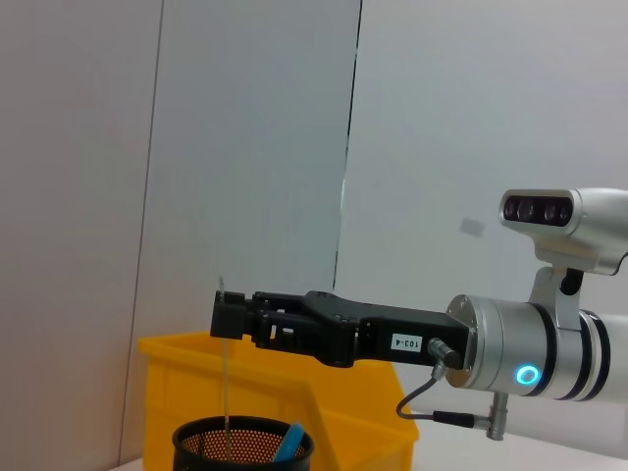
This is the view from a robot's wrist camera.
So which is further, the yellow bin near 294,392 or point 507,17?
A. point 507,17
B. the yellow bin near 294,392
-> A
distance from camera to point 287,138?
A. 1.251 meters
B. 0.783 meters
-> B
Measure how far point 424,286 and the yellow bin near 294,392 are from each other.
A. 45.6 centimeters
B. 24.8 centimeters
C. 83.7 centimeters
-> A
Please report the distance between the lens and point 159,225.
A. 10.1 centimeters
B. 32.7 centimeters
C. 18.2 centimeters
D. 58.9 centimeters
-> D
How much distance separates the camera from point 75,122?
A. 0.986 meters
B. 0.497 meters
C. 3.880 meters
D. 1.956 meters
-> B
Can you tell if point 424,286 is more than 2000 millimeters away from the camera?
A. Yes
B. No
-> B
